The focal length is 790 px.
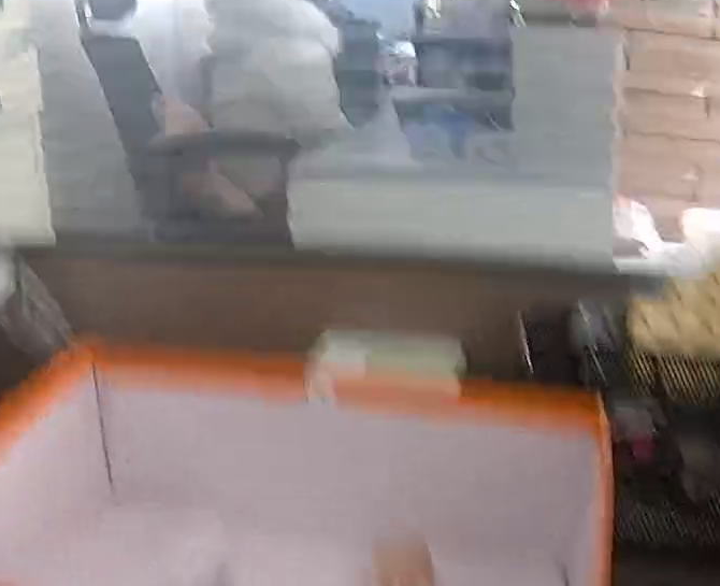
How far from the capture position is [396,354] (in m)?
0.52

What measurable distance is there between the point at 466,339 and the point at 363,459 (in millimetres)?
136

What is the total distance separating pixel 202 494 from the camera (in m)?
0.45

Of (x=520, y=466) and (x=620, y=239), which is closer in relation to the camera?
(x=520, y=466)

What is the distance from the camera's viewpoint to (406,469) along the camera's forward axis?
0.41 metres

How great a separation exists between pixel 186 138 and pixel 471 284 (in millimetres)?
210

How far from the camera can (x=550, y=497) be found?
1.279 feet

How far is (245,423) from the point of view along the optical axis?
1.393 feet

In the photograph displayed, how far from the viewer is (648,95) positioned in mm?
449

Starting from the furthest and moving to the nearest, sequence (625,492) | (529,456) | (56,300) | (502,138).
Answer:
(56,300), (502,138), (625,492), (529,456)

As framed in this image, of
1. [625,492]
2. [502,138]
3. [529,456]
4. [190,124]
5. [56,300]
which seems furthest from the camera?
[56,300]

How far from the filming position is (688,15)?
427 millimetres

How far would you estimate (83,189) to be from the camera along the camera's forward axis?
55.5 centimetres

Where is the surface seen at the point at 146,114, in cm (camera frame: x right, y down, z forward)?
(-14.2, -12.4, 52.4)

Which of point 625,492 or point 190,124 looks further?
point 190,124

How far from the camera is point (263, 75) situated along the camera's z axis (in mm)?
499

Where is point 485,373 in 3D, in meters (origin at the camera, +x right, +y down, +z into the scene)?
(0.082, 0.052, 0.519)

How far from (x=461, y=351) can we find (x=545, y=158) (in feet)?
0.44

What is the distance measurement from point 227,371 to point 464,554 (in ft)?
0.53

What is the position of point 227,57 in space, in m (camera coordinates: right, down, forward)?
(-0.084, -0.154, 0.500)

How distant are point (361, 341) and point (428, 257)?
0.07m

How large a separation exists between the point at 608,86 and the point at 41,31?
37.9cm

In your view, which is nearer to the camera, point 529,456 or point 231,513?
point 529,456
